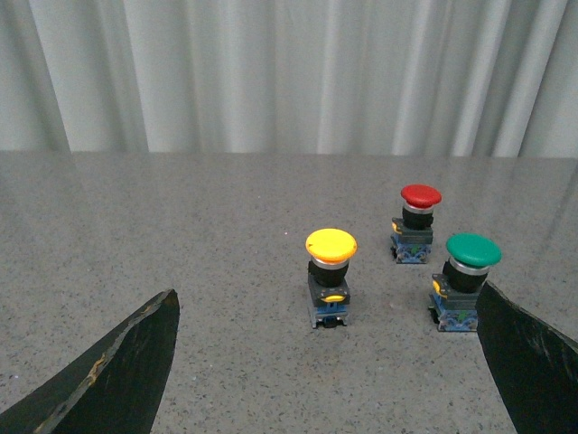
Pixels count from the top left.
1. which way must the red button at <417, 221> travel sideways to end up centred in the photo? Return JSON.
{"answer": "left"}
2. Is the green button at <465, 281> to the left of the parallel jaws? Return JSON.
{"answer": false}
